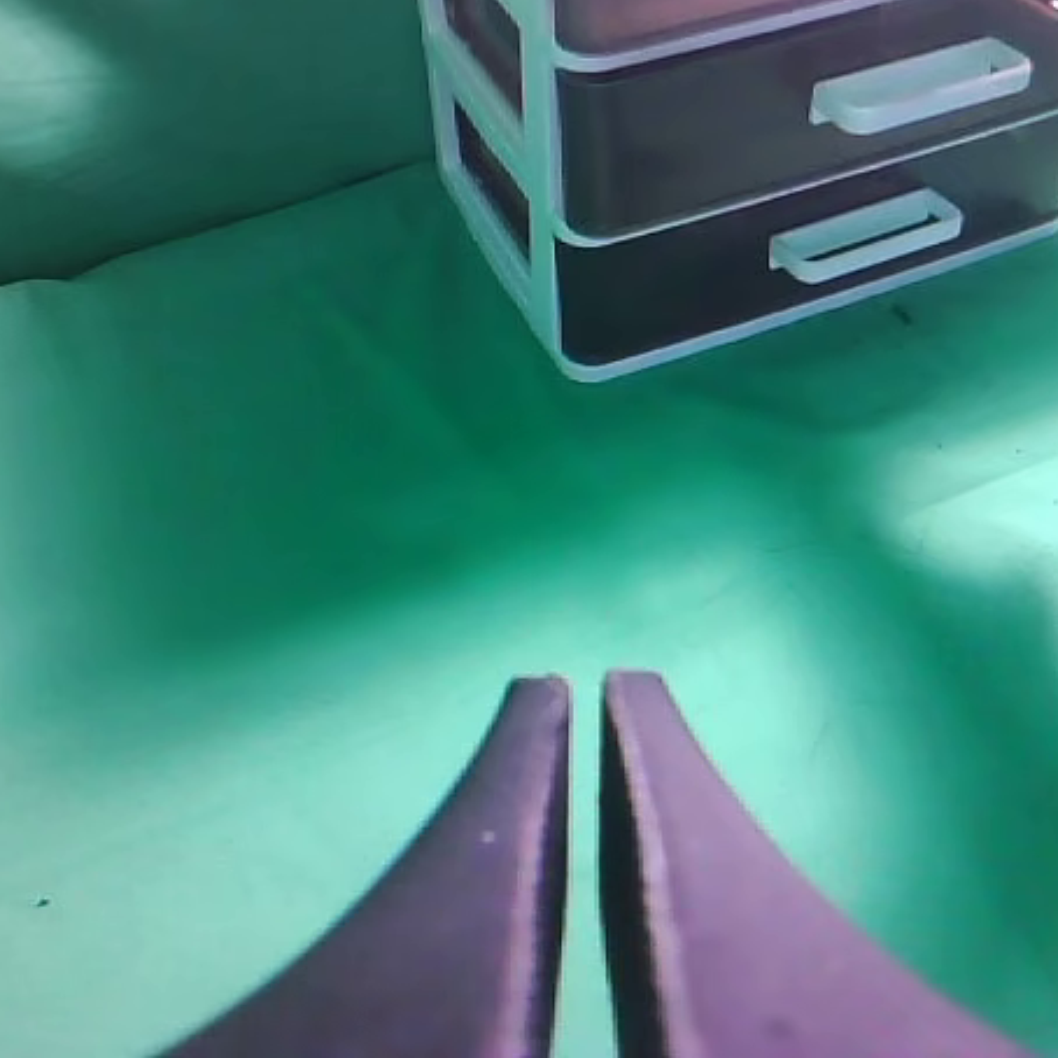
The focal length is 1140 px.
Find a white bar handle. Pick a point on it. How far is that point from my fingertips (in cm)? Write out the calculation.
Where the fingertips would meet: pixel (589, 762), depth: about 12.0 cm
White bar handle: pixel (872, 236), depth: about 62.2 cm
Forward = object depth - fingertip depth = 62.2 - 12.0 = 50.2 cm
Right of the fingertips: about 16.3 cm
Down from the fingertips: about -15.3 cm
Total distance = sqrt(forward^2 + right^2 + down^2) = sqrt(50.2^2 + 16.3^2 + (-15.3)^2) = 55.0 cm
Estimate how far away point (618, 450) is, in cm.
59.9
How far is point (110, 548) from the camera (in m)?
0.560
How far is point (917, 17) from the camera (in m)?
0.540
